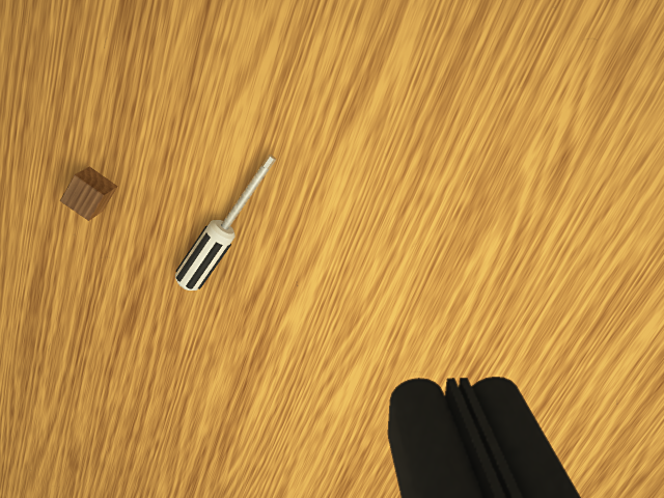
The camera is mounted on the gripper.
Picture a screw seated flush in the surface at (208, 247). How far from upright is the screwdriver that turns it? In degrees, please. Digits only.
8
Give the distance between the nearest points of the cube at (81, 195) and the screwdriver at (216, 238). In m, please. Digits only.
0.081
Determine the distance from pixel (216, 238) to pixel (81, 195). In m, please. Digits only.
0.116
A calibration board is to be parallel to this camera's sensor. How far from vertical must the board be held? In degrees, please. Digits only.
67
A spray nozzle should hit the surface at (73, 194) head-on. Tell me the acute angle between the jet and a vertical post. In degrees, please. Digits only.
0
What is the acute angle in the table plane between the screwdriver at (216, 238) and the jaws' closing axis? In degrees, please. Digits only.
55
